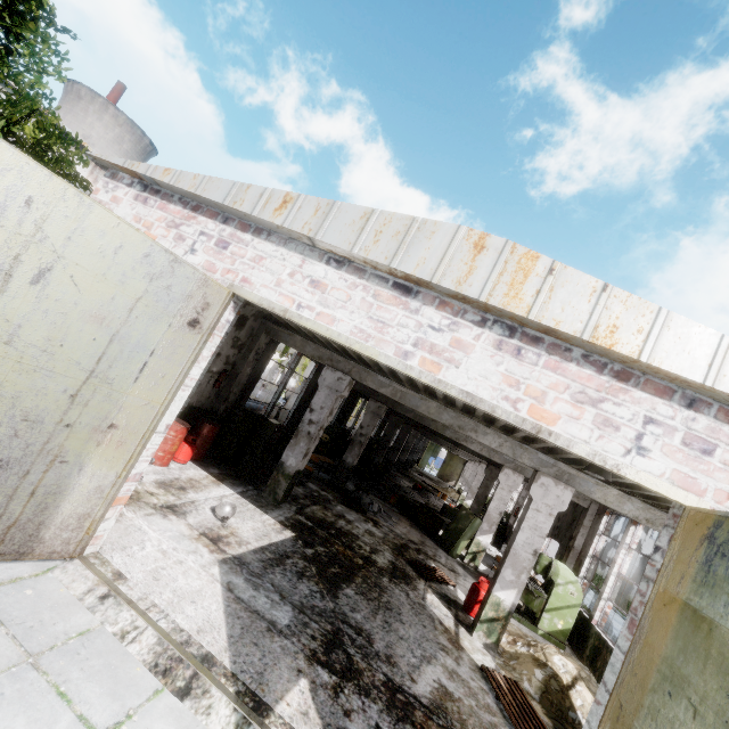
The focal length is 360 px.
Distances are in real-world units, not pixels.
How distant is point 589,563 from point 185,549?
41.7 ft

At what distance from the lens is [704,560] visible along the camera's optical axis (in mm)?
2734

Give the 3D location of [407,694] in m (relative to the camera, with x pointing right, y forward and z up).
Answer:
(0.61, 5.21, -4.72)

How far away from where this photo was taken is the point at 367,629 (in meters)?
6.27

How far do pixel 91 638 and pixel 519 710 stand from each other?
6.60m

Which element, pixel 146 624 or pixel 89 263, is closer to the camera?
pixel 89 263

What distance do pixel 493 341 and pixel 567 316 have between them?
754mm

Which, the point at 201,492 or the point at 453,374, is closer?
the point at 453,374

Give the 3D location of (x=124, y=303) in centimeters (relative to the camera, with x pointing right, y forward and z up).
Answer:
(-267, 406, 68)

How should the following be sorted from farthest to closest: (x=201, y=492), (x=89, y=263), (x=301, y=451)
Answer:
(x=301, y=451) → (x=201, y=492) → (x=89, y=263)

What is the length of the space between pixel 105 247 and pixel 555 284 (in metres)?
4.69

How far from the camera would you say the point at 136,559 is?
16.6 feet

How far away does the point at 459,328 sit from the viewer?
4164 millimetres

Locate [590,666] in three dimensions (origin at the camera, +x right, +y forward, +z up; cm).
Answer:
(582, 938, -778)

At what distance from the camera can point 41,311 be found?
3562 millimetres

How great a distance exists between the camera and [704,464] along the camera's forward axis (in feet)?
11.0

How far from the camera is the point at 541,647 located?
318 inches

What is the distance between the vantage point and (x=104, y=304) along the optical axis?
392 centimetres

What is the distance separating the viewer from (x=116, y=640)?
12.8 feet

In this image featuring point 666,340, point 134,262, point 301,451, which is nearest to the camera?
point 666,340

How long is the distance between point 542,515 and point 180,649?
7421 mm

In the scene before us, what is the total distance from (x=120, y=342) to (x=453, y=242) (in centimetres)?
397
